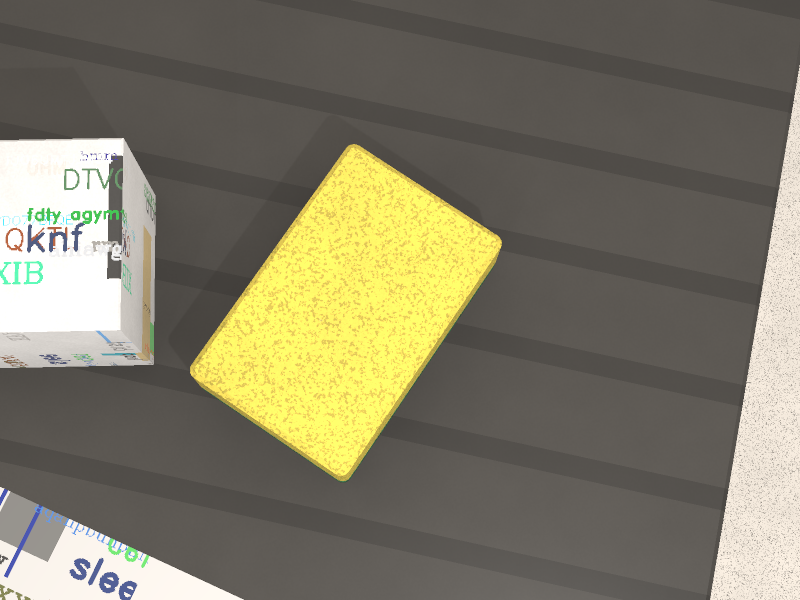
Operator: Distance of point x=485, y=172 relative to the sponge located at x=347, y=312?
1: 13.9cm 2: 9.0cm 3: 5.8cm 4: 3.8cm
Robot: 2: 9.0cm
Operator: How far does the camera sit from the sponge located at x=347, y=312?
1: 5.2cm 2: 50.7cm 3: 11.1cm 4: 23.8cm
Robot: 2: 50.7cm
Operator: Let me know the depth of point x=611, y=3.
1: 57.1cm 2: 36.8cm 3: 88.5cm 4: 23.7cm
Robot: 1: 57.1cm
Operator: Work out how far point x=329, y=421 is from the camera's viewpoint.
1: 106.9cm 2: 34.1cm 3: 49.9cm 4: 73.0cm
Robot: 3: 49.9cm
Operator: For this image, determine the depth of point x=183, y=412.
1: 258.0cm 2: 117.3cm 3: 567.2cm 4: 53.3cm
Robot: 4: 53.3cm
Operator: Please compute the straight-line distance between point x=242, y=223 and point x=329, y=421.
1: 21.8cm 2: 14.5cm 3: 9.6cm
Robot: 3: 9.6cm
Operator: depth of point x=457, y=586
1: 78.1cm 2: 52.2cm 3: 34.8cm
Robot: 2: 52.2cm
